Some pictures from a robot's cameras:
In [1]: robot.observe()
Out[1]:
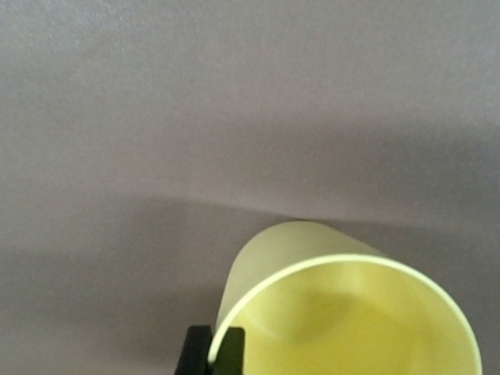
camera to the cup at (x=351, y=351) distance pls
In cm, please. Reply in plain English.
About 20.8 cm from the camera.
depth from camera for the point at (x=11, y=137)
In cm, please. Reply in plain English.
That's 21.0 cm.
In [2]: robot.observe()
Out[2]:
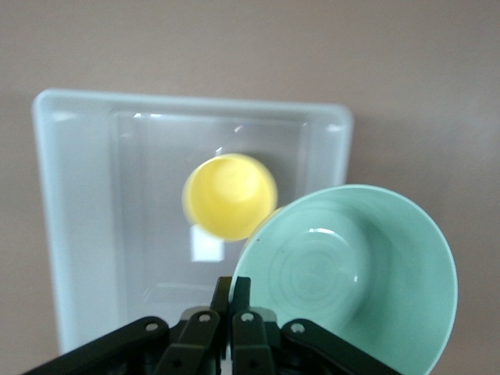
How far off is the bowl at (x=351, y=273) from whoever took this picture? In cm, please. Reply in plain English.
The camera is 19.7 cm from the bowl at (x=351, y=273).
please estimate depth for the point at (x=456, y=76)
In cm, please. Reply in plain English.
Depth: 32.0 cm.
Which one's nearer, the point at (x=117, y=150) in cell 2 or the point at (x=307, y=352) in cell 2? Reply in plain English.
The point at (x=307, y=352) in cell 2, it seems.
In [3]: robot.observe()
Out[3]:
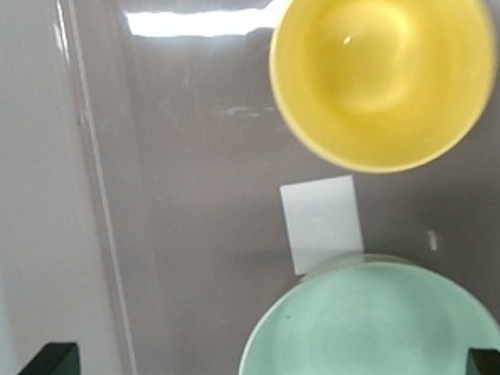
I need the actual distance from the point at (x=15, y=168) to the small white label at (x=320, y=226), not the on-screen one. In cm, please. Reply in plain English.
roughly 14.1 cm
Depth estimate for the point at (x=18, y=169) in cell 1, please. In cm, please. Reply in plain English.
I'd estimate 21.3 cm.
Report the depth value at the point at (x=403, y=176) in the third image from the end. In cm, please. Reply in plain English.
The point at (x=403, y=176) in the third image from the end sits about 21.5 cm away.
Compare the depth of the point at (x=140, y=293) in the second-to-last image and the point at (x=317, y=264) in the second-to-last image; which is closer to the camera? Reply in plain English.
The point at (x=317, y=264) in the second-to-last image, by the look of it.
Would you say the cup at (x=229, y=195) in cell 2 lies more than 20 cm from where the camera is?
Yes
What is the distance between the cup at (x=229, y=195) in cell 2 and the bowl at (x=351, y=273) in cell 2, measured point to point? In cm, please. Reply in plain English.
18.0 cm or so.
